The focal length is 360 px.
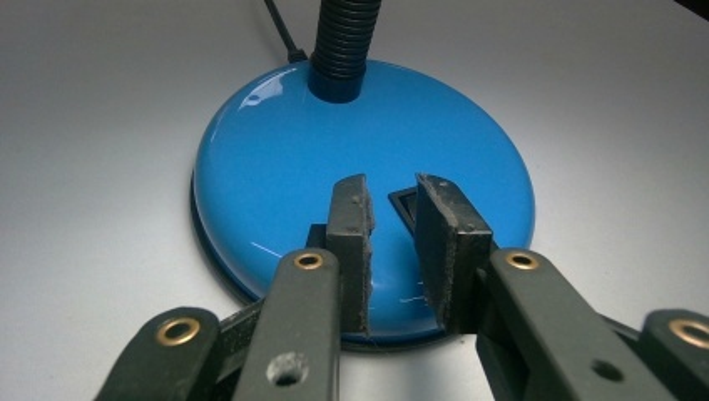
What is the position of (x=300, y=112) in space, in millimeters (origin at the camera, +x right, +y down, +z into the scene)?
(-22, -36, 149)

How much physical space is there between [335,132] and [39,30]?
0.607ft

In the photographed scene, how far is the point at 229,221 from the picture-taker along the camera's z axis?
0.117 m

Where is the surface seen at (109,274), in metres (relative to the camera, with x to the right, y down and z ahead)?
(-0.083, 0.025, 0.122)

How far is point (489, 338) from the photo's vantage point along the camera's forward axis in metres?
0.071

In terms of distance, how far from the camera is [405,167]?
13.7 cm

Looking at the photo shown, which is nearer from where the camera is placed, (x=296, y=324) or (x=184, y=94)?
(x=296, y=324)

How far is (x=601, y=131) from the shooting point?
0.725 ft

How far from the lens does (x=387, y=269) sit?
11.2cm

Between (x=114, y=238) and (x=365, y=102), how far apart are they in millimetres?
111

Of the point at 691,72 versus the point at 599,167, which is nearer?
the point at 599,167

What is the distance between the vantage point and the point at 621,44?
30.9cm

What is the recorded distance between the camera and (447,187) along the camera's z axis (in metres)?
0.093

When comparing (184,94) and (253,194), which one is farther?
(184,94)

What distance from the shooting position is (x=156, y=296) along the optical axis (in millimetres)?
120

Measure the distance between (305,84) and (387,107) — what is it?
0.124 ft

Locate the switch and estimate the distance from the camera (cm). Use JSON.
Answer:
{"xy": [407, 203], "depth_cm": 12.5}

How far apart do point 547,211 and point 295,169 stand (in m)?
0.120
